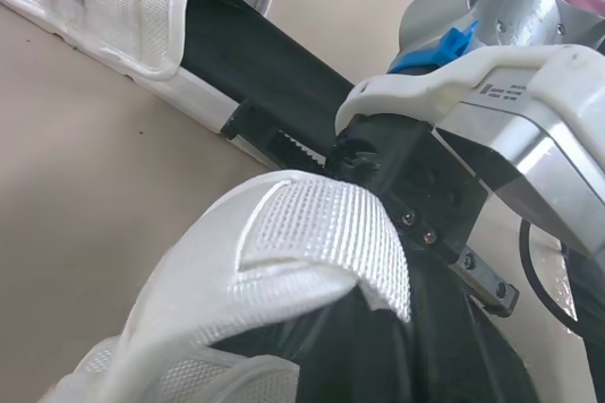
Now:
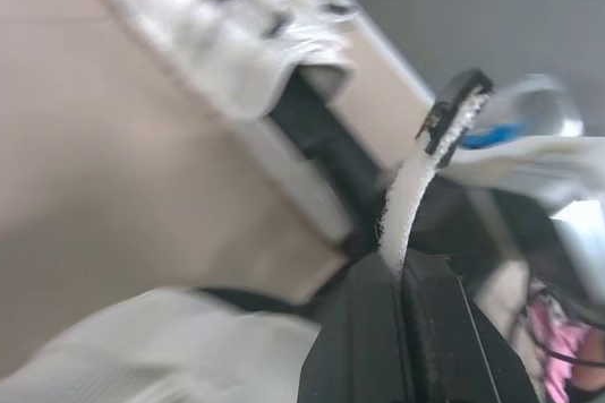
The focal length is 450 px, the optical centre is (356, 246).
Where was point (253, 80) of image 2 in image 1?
[149, 27]
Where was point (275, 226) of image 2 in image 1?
hidden
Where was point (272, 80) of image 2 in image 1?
[170, 21]
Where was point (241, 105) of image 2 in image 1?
[149, 60]
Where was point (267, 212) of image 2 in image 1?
[220, 171]
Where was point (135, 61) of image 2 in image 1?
[11, 40]
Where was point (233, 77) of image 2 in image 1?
[126, 29]
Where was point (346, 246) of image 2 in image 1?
hidden
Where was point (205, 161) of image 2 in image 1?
[133, 137]
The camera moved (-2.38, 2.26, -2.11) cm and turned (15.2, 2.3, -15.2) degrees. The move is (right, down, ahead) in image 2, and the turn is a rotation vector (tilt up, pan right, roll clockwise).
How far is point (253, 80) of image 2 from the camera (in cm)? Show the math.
In image 1: (149, 27)
Lens distortion: small
Without the rotation = (149, 27) rotated by (-15.2, -2.3, 15.2) degrees = (193, 114)
Shift in x = 193 - 253 = -60 px
Pixels from centre = 193 - 356 = -163 px
Depth = (focal length * move right - pixels from centre * move ahead) / shift = (450 * (-2.38) - (-163) * (-2.11)) / (-60) = (-1071 - 343.93) / (-60) = -1414.93 / (-60) = 23.6 cm
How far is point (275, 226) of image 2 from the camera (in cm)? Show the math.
In image 1: hidden, so can't triangulate
Depth: about 24.3 cm
